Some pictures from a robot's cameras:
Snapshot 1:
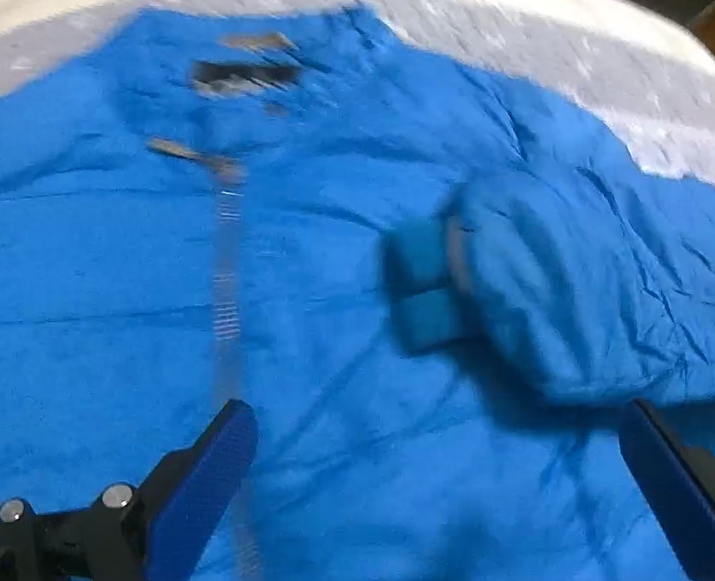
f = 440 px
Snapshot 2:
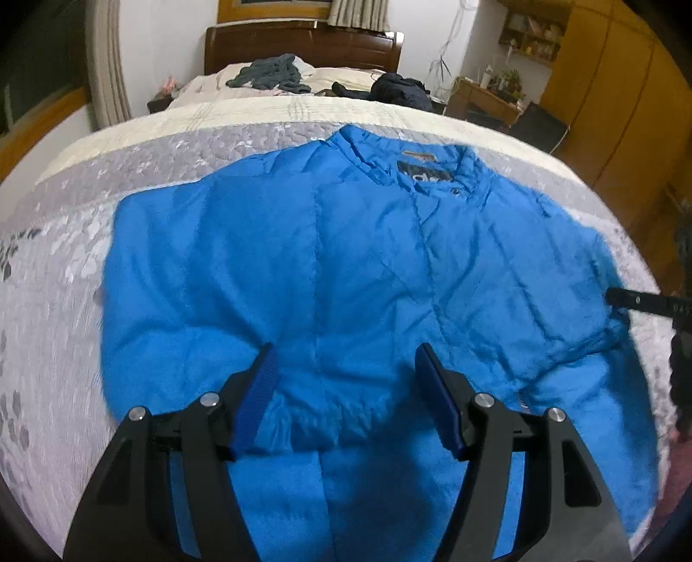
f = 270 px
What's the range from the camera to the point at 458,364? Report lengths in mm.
135 millimeters.

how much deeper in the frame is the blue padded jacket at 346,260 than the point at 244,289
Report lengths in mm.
20 millimeters.

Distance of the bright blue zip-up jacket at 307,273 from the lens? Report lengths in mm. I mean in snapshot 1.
185 millimeters.

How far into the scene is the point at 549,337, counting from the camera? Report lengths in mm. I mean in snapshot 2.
147 millimeters.

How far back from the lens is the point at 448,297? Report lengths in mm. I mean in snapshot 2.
155 millimeters.

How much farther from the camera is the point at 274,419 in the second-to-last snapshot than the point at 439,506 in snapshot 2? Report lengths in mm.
71 millimeters.

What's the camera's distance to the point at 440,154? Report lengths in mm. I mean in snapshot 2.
288 millimeters.

